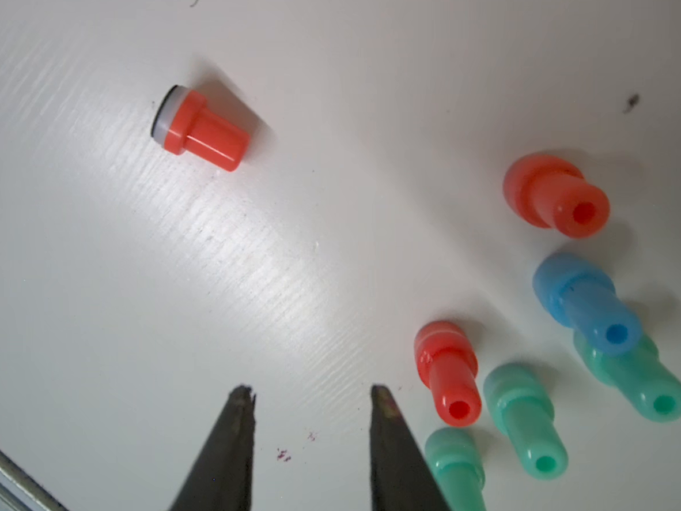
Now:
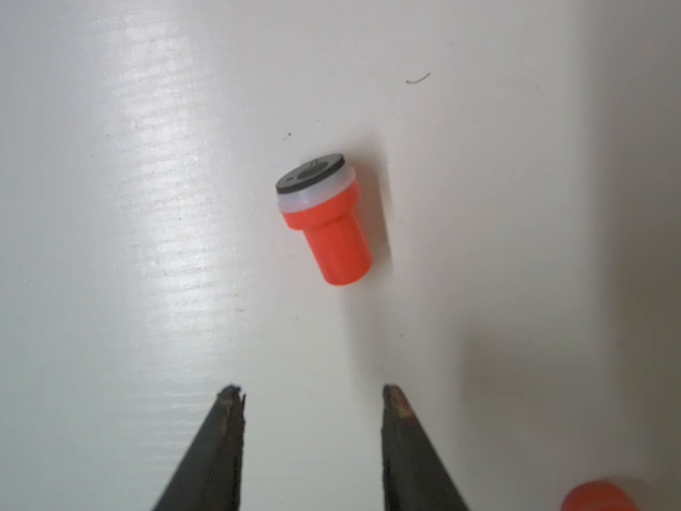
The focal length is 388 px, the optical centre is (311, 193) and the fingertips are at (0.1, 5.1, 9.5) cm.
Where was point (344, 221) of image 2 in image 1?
[200, 121]
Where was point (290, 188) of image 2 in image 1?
[154, 125]
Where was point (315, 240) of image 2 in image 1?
[196, 148]
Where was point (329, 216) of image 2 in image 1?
[186, 124]
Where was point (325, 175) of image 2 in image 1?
[165, 101]
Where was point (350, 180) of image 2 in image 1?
[186, 95]
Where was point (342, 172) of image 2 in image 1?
[176, 93]
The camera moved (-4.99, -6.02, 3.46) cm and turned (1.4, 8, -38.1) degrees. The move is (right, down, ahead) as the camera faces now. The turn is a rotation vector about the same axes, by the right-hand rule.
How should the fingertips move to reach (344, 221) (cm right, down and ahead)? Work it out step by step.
Match in image 1: (200, 121)
Lens distortion: small
Without the rotation = (200, 121) rotated by (-1.4, -8, 38.1) degrees = (213, 55)
Disparity in y = 55 − 221 = -166 px
Pixels from centre = 55 − 193 = -138 px
Depth = (focal length × move down − pixels from centre × move ahead) ÷ disparity = (388 × (-6.02) − (-138) × 3.46) ÷ (-166) = (-2335.76 − (-477.48)) ÷ (-166) = -1858.28 ÷ (-166) = 11.2 cm
Right of the camera = (x − centre x) × depth ÷ focal length = (344 − 311) × 11.2 ÷ 388 = 1.0 cm
Down from the camera = (y − centre y) × depth ÷ focal length = (221 − 193) × 11.2 ÷ 388 = 0.8 cm
Offset = (right, down, depth) − fingertips = (1.0, 0.8, 11.2) − (0.1, 5.1, 9.5) = (0.9, -4.3, 1.7) cm
If I closed now, would that point be between the fingertips? no
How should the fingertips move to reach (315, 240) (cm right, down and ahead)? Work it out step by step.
Match in image 1: (196, 148)
Lens distortion: small
Without the rotation = (196, 148) rotated by (-1.4, -8, 38.1) degrees = (191, 74)
Disparity in y = 74 − 240 = -166 px
Pixels from centre = 74 − 193 = -119 px
Depth = (focal length × move down − pixels from centre × move ahead) ÷ disparity = (388 × (-6.02) − (-119) × 3.46) ÷ (-166) = (-2335.76 − (-411.74)) ÷ (-166) = -1924.02 ÷ (-166) = 11.6 cm
Right of the camera = (x − centre x) × depth ÷ focal length = (315 − 311) × 11.6 ÷ 388 = 0.1 cm
Down from the camera = (y − centre y) × depth ÷ focal length = (240 − 193) × 11.6 ÷ 388 = 1.4 cm
Offset = (right, down, depth) − fingertips = (0.1, 1.4, 11.6) − (0.1, 5.1, 9.5) = (0.0, -3.7, 2.1) cm
If I closed now, would that point be between the fingertips? no
